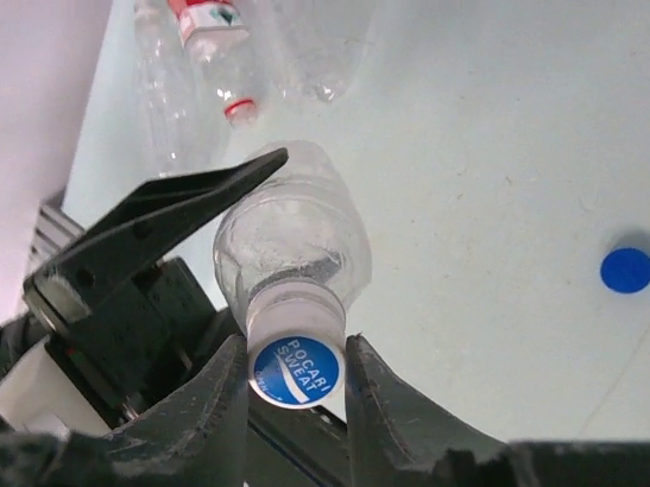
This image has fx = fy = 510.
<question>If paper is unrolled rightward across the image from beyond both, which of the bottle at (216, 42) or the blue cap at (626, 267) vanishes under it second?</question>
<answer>The blue cap</answer>
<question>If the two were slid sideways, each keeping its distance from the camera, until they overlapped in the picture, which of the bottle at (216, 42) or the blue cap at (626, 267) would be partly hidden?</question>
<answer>The bottle</answer>
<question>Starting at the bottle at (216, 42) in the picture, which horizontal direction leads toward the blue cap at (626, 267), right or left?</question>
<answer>Right</answer>
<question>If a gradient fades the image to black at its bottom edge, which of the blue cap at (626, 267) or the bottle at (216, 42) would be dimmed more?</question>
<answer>The blue cap</answer>
